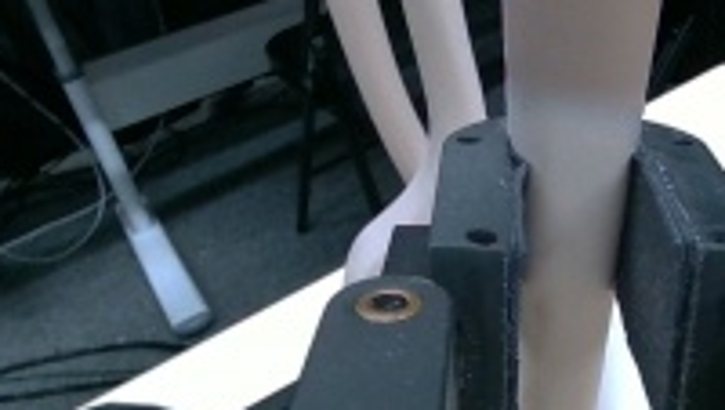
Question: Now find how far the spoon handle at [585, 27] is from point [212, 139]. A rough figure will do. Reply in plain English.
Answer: In the real scene, point [212, 139] and the spoon handle at [585, 27] are separated by 2.1 metres, point to point.

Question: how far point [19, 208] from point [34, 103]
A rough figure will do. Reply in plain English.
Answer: Taking depth into account, point [19, 208] and point [34, 103] are 0.3 metres apart.

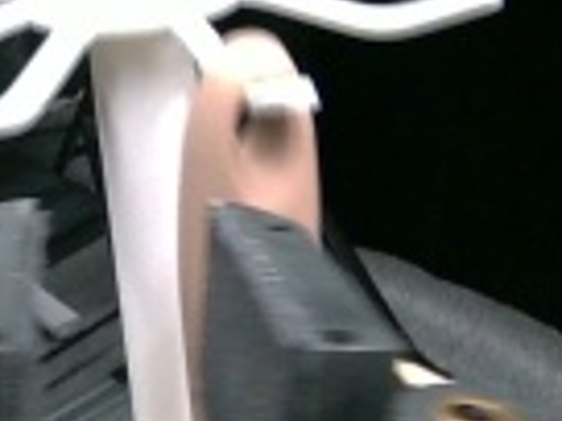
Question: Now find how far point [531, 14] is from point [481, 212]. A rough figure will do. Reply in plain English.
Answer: In the real scene, point [481, 212] and point [531, 14] are separated by 0.3 metres, point to point.

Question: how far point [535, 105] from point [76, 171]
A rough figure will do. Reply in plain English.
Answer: Taking depth into account, point [535, 105] and point [76, 171] are 0.7 metres apart.

